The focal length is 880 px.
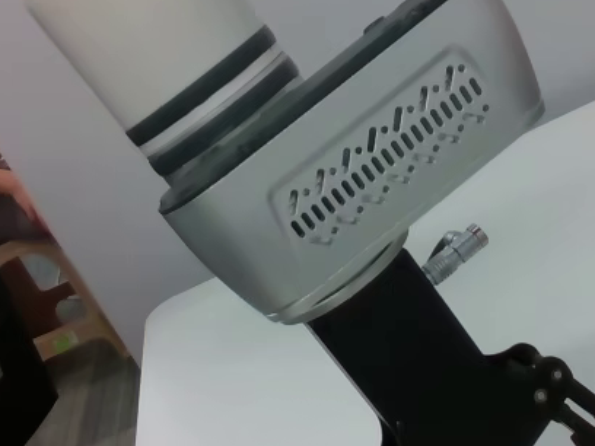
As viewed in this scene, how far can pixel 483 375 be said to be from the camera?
12.14 inches

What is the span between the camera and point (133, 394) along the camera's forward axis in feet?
7.28

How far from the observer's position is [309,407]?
21.04 inches

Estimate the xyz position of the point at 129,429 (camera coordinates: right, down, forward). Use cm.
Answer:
(-39.3, 48.3, 207.9)

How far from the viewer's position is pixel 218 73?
0.877 ft

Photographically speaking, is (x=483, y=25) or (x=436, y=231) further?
(x=436, y=231)

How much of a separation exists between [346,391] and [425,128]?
0.985ft

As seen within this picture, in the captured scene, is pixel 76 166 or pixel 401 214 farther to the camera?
pixel 76 166

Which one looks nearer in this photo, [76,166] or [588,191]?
[588,191]

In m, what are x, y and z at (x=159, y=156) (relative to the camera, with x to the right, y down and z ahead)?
(-0.042, -0.020, 0.276)

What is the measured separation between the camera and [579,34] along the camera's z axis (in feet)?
2.51

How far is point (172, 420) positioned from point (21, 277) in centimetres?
206.7

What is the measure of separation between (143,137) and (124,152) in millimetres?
520

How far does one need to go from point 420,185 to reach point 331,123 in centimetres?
3.3

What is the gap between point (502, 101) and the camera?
0.26 metres

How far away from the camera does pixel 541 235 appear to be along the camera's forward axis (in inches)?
23.23

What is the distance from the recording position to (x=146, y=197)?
79.9 cm

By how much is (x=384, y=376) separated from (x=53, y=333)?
89.01 inches

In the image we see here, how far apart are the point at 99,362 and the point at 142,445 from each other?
6.395 ft

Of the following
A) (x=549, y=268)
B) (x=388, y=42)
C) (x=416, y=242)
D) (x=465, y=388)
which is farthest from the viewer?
(x=416, y=242)

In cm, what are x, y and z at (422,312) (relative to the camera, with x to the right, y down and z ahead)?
(4.2, 3.1, 29.8)

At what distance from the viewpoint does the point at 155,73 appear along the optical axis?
265mm

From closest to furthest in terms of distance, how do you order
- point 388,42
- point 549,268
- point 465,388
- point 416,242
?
1. point 388,42
2. point 465,388
3. point 549,268
4. point 416,242
